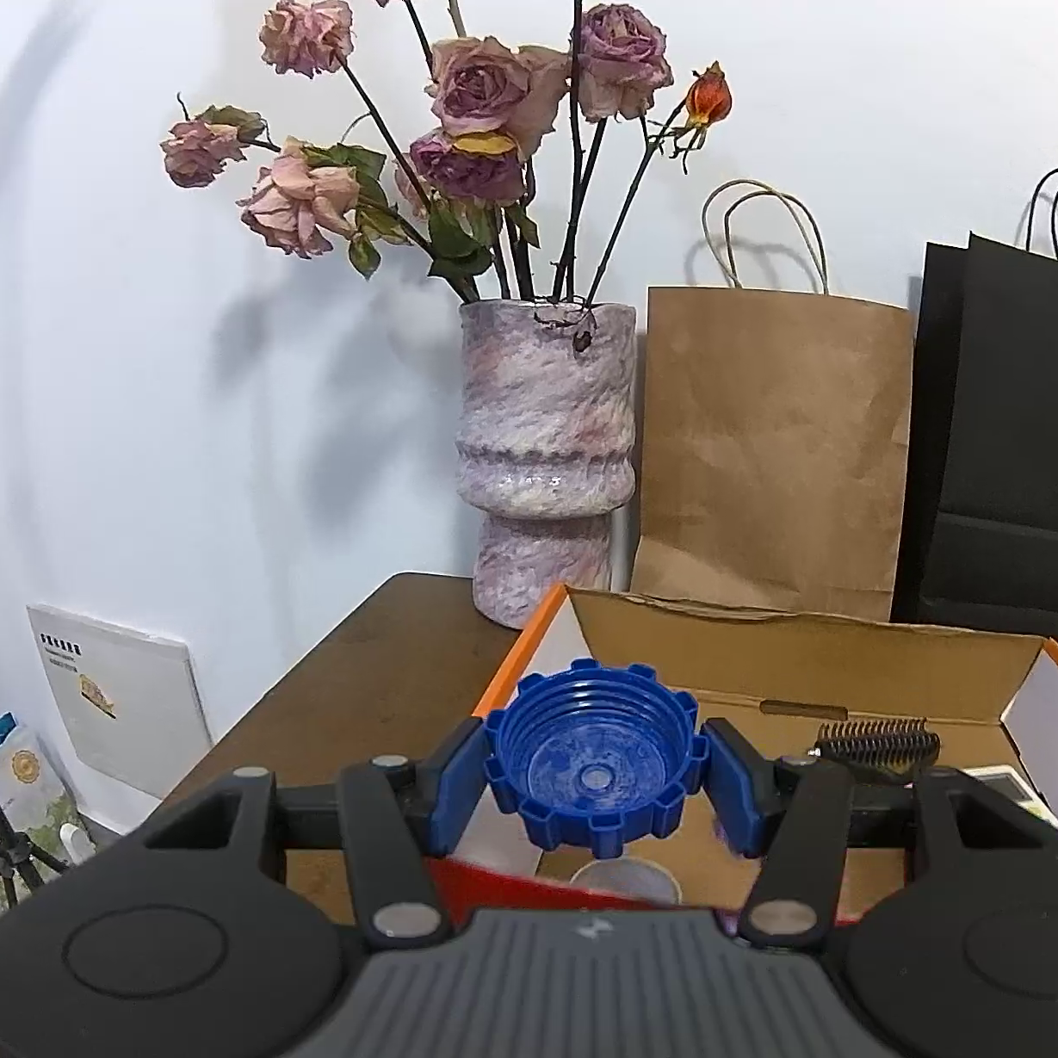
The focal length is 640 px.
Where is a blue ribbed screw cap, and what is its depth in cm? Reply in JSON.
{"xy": [592, 766], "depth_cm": 14.4}
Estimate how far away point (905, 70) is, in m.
0.37
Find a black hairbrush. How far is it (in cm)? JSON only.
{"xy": [875, 739], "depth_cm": 33.3}
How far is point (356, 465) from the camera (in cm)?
58.5
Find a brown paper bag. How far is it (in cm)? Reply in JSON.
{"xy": [773, 467], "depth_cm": 45.4}
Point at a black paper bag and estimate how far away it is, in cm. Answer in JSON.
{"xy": [1048, 467], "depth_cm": 37.5}
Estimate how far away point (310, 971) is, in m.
0.05
